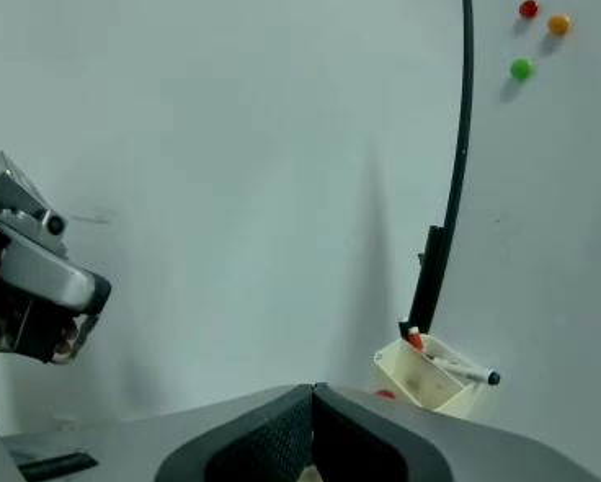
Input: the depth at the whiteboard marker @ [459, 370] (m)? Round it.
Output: 0.24m
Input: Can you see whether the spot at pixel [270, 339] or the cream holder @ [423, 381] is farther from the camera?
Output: the spot at pixel [270, 339]
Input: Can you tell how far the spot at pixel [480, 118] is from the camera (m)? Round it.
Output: 0.28m
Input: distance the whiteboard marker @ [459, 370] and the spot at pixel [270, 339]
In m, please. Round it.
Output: 0.56m
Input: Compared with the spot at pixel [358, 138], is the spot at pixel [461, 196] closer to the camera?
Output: yes
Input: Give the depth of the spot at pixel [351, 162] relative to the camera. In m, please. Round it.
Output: 0.72m
